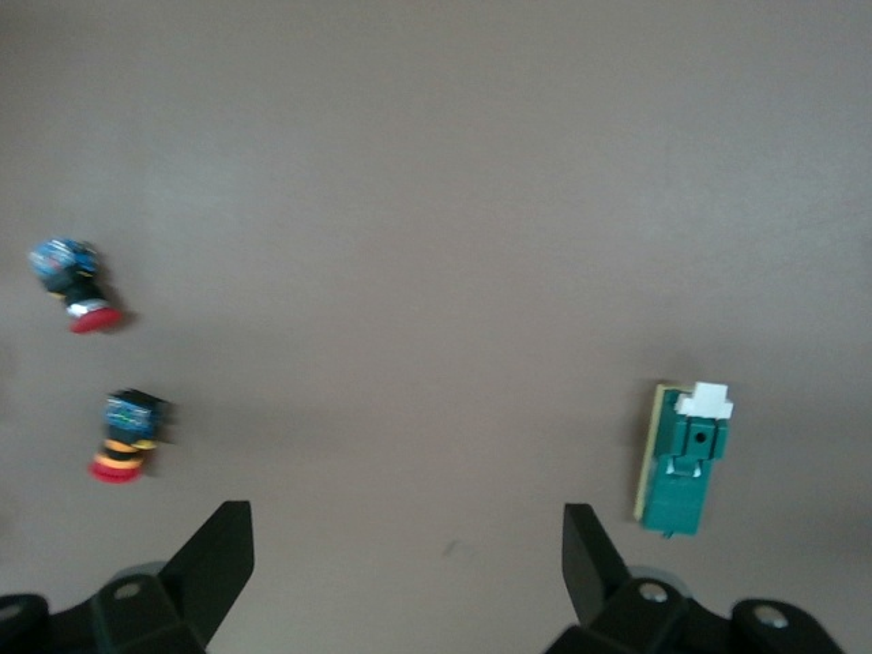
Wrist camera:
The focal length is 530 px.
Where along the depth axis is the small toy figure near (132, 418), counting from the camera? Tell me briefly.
Estimated at 440 millimeters.
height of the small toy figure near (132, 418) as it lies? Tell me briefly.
Its top is 29 millimeters up.
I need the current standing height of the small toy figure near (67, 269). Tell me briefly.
I'd say 28 millimeters.
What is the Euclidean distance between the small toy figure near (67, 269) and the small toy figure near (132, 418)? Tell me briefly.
The distance is about 134 millimeters.
